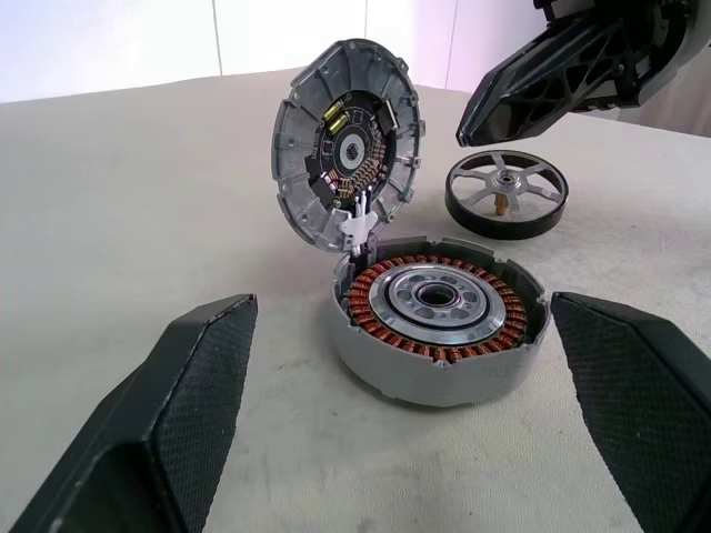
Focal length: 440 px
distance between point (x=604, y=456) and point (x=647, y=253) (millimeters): 212
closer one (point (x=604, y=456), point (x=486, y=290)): point (x=604, y=456)
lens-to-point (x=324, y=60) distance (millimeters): 141
